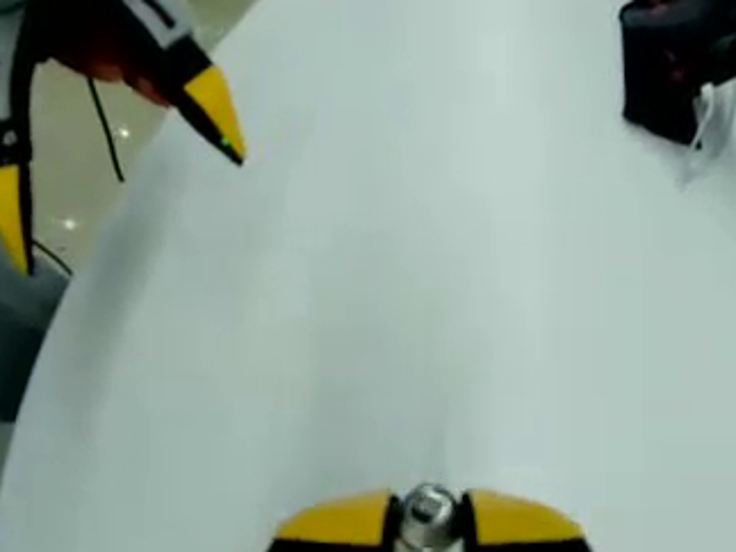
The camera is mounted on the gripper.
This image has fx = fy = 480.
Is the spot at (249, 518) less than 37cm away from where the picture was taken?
Yep
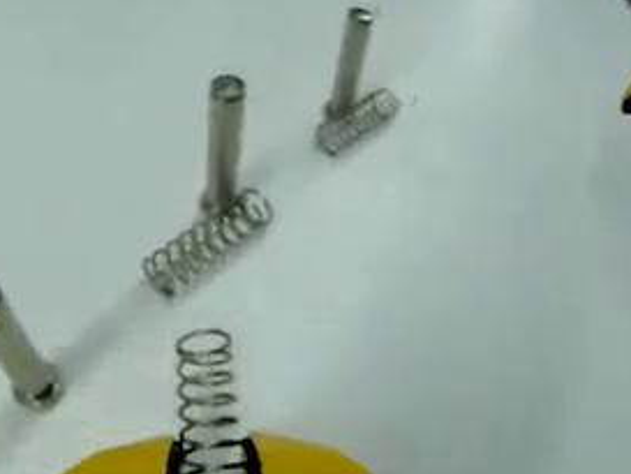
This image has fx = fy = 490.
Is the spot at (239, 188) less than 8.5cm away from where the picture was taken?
Nope
